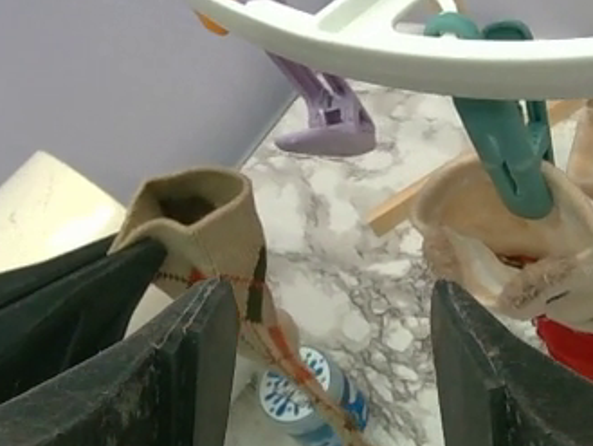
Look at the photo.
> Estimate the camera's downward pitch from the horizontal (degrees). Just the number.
45
